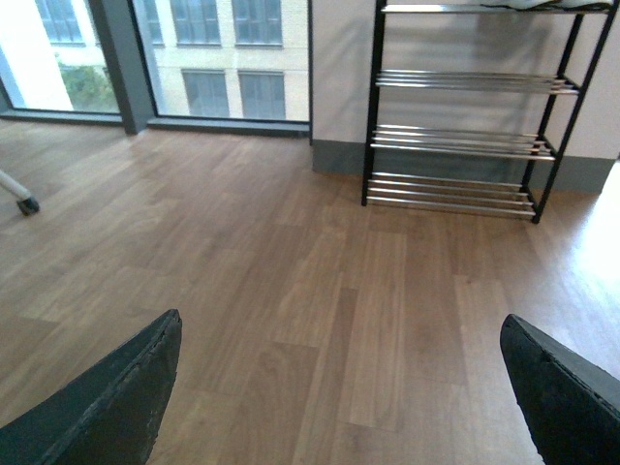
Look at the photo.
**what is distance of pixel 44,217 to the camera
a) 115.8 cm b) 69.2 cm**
a

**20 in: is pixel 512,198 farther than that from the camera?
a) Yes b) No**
a

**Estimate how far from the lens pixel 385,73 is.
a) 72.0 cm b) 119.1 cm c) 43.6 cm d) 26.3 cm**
b

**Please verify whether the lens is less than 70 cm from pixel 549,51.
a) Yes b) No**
b

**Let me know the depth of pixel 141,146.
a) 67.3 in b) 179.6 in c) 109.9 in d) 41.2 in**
a

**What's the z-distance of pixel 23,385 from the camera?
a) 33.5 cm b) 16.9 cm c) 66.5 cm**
c

